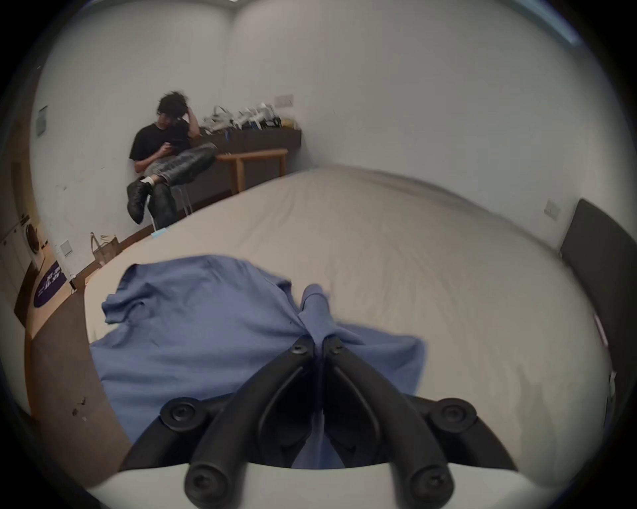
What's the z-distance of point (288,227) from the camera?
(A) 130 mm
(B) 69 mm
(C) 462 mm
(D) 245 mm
C
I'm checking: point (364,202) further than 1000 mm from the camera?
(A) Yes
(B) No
B
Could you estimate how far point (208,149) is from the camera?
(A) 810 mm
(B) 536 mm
A
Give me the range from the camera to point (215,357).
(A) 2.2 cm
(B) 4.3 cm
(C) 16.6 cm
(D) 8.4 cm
C
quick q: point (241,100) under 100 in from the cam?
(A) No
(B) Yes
B
